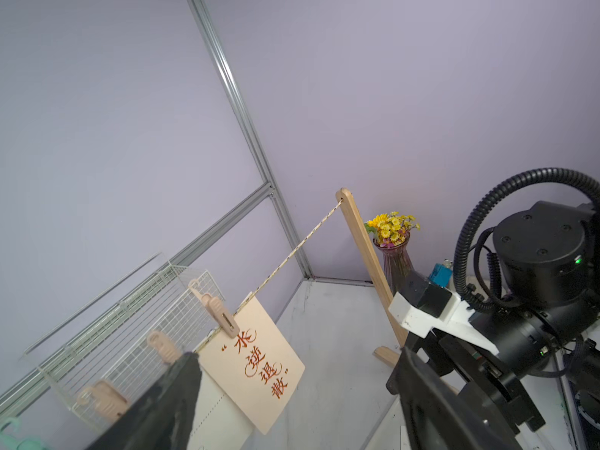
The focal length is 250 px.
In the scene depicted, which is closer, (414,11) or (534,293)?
(534,293)

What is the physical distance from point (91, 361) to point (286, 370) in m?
0.408

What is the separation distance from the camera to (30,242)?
0.435m

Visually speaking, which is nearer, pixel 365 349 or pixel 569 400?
pixel 569 400

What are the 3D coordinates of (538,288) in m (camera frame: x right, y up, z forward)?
(0.200, -0.049, 0.213)

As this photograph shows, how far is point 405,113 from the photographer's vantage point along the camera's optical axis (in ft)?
2.044

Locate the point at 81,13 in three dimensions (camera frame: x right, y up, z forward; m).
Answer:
(-0.426, 0.386, 0.498)

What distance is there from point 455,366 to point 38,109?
73.2 centimetres

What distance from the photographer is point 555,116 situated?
0.500m

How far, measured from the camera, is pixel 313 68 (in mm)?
669

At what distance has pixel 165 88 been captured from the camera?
0.628 metres

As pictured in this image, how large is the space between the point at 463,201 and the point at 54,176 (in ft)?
2.922

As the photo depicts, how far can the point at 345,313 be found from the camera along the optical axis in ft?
2.691

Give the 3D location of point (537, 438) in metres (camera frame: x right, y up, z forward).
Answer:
(0.412, -0.345, 0.442)

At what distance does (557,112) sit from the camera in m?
0.495

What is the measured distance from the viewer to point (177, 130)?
2.133 ft

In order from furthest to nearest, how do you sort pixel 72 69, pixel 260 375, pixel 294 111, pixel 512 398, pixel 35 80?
1. pixel 294 111
2. pixel 72 69
3. pixel 35 80
4. pixel 260 375
5. pixel 512 398

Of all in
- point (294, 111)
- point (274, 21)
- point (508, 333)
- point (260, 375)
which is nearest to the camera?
point (508, 333)

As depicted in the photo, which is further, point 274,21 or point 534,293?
point 274,21

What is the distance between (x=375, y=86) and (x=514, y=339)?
0.572 m

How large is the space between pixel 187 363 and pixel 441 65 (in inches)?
26.64

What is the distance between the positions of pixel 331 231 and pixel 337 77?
18.47 inches

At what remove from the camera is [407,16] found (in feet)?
1.729
